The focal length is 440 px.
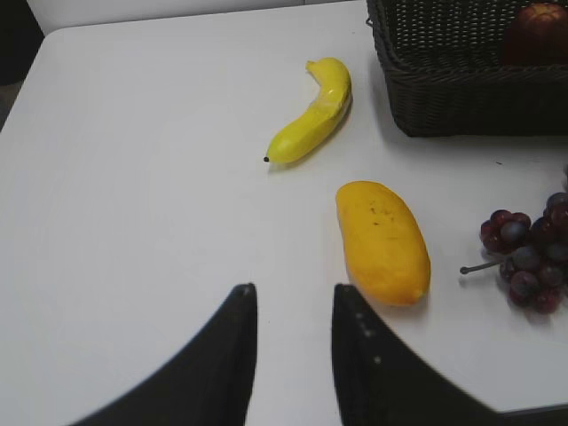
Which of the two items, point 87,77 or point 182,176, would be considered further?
point 87,77

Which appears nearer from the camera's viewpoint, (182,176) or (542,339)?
(542,339)

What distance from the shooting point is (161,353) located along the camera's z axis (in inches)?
13.08

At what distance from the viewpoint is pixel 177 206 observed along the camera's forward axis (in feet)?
1.370

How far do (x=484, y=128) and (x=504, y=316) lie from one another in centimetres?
19.6

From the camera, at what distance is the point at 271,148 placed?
42.7 centimetres

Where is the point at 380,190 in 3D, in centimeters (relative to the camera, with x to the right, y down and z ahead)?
(8.2, -0.7, 37.2)

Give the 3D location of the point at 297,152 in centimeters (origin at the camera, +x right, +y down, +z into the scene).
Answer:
(1.3, -4.6, 42.9)

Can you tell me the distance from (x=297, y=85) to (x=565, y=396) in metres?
0.394

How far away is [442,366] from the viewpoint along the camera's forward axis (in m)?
0.320

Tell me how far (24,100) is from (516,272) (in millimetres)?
554

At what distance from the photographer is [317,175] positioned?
43.6 cm

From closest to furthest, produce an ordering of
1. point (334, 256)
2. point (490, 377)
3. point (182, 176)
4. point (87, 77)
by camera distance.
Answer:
point (490, 377) → point (334, 256) → point (182, 176) → point (87, 77)

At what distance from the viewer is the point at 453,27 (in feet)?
1.752

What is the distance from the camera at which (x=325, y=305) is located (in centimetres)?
35.2

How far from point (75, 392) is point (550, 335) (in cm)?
35.4

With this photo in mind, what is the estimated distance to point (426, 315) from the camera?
13.53 inches

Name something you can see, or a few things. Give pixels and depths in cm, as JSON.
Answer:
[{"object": "basket", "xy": [462, 98], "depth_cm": 40.3}]
